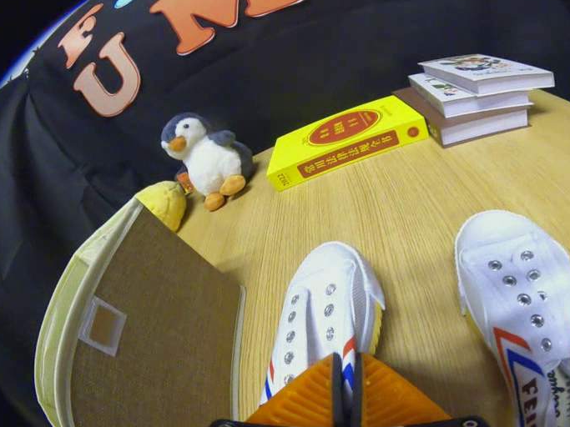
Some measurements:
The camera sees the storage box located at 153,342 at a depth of 0.169 metres.
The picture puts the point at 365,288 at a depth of 0.169 metres.
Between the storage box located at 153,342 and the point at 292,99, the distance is 0.657 metres.
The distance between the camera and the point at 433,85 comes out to 0.367 metres.
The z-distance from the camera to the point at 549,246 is 0.113 metres.
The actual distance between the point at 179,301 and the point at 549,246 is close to 0.288 metres.
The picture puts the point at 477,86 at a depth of 0.263 metres.
